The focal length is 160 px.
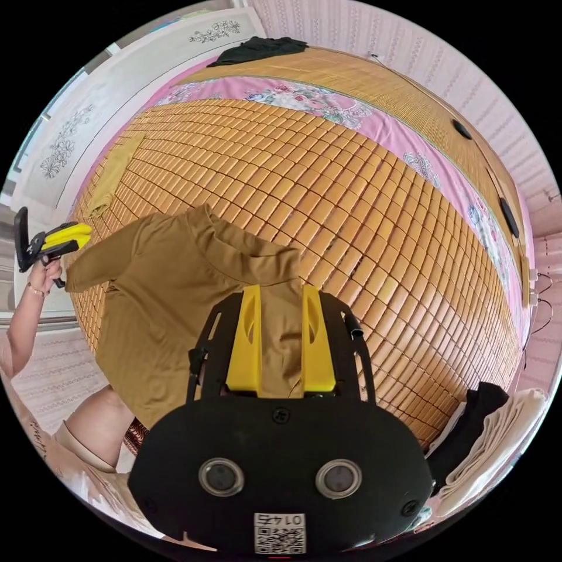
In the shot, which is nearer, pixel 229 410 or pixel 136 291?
pixel 229 410

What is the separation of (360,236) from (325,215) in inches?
2.11

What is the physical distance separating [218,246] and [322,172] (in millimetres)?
187

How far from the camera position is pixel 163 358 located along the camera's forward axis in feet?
0.702

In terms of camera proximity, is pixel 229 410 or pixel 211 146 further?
pixel 211 146

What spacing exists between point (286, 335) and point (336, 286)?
3.46 inches

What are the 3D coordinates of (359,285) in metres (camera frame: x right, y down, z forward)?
(0.098, -0.001, 0.195)

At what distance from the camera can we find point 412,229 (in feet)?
0.628

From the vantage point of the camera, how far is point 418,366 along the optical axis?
0.602 ft

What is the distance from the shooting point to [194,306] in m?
0.215

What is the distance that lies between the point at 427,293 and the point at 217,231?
12.58 inches

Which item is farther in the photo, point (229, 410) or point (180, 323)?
point (180, 323)

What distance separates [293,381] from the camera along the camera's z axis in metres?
0.199

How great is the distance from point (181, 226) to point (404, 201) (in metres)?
0.355

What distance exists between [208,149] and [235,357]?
0.350 metres

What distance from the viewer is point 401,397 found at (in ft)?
0.599

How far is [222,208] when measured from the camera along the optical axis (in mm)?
217

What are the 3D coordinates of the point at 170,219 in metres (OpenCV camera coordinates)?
(-0.188, -0.112, 0.224)

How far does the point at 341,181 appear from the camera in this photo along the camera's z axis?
0.202 meters

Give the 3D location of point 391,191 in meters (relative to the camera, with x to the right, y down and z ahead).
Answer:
(0.171, -0.149, 0.196)

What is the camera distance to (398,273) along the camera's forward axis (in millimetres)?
191
